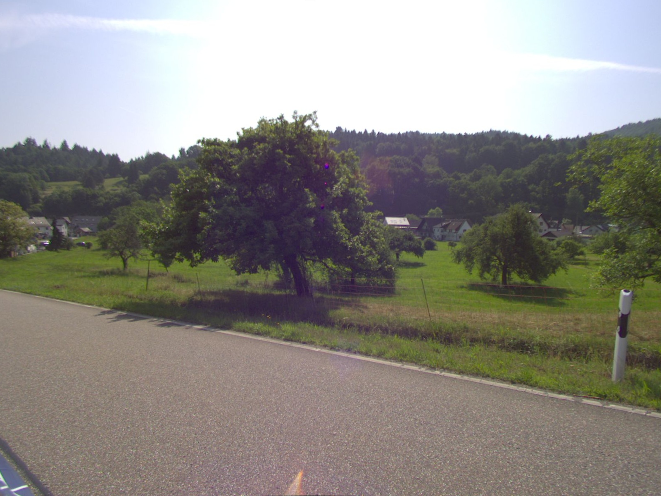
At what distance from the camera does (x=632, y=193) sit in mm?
16355

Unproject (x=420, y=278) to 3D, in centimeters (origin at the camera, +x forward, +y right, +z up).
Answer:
(5842, 1253, -416)

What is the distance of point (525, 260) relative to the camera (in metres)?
46.4

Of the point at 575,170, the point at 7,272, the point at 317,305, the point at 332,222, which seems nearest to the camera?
the point at 317,305

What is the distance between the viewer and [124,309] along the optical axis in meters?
10.2

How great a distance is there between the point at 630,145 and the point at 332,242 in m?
17.8

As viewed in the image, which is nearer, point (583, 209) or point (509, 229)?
point (583, 209)

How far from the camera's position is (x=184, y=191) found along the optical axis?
12153mm

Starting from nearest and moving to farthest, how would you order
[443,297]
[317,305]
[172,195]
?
[317,305], [172,195], [443,297]

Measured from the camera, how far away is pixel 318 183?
12169mm

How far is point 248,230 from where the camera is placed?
1108 centimetres

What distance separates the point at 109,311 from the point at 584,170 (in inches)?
892

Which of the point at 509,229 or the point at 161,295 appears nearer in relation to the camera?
the point at 161,295

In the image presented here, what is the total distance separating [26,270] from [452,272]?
66.0 meters

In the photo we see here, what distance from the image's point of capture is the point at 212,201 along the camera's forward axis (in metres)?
11.5

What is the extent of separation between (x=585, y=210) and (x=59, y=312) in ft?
62.6

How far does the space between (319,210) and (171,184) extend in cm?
447

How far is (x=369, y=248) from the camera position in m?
11.2

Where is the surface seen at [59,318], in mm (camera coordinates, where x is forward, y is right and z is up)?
(9228, -6242, -1567)

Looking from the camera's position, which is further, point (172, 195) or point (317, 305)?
point (172, 195)

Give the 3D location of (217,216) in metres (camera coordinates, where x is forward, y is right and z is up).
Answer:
(10.61, -2.94, 0.80)

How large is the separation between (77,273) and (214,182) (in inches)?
2420

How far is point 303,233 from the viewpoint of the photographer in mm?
10692
